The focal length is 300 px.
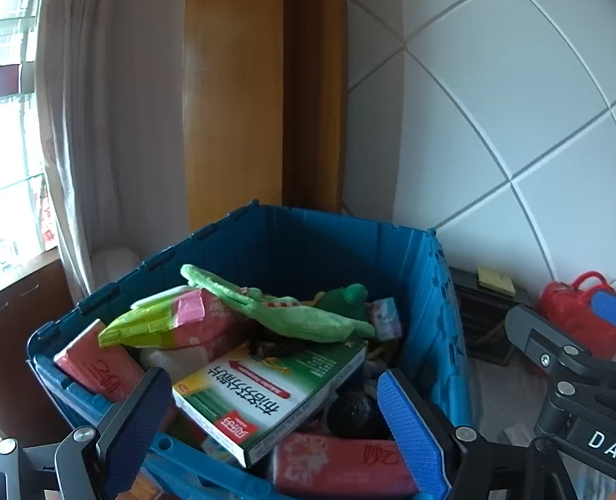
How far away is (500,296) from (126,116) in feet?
4.60

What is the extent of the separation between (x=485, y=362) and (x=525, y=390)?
13.8cm

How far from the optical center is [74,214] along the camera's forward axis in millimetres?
802

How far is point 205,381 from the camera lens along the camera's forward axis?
0.643 ft

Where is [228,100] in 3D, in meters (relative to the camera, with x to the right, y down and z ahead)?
(-0.179, -0.364, 0.648)

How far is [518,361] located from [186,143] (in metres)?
1.06

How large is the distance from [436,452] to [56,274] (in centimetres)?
137.4

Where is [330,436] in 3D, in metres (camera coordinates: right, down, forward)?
(0.019, 0.127, 0.182)

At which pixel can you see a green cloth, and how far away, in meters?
(296,314), 0.266 meters

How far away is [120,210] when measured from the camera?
116.6 centimetres

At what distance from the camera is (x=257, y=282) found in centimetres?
66.1

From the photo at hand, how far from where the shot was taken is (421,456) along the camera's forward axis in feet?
0.23

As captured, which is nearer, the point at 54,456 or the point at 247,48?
the point at 54,456

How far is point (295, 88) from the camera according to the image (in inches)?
24.81

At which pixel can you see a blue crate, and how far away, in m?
[306, 242], 0.668 m

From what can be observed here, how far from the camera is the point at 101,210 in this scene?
1069 millimetres

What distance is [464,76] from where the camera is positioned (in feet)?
1.86

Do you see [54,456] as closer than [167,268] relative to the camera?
Yes

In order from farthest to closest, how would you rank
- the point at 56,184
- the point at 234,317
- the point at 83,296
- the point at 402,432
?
the point at 83,296 > the point at 56,184 > the point at 234,317 > the point at 402,432
